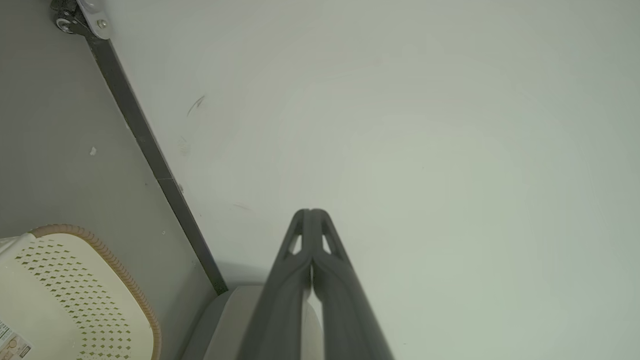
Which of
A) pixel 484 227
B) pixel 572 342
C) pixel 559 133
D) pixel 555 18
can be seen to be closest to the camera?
pixel 555 18

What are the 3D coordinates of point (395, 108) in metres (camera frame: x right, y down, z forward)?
(0.147, -0.139, 0.551)

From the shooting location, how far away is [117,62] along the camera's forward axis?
534mm

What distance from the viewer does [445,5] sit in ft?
1.540

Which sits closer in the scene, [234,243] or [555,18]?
[555,18]

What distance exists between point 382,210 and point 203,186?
16.91 inches

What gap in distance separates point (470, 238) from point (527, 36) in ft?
1.432

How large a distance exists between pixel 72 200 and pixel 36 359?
0.841 feet

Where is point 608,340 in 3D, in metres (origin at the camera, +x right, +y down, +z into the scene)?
(0.870, 0.480, 0.760)

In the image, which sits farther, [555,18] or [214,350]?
[214,350]

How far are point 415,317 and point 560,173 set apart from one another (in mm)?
534

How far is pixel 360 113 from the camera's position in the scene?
56.0cm

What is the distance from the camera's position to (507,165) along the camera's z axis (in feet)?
1.916

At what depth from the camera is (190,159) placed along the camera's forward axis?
0.627 m

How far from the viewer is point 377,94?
0.542 meters

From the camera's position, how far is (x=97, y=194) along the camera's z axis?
1.728ft

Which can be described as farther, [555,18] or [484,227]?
[484,227]

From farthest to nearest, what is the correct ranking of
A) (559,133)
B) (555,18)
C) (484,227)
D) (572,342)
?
(572,342) > (484,227) > (559,133) > (555,18)

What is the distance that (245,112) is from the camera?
57.0cm

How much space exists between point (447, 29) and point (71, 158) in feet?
2.293

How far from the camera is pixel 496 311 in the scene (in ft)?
2.532

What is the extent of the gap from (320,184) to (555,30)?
50.4 centimetres

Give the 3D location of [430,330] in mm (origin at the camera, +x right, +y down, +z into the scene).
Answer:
(346, 473, 836)
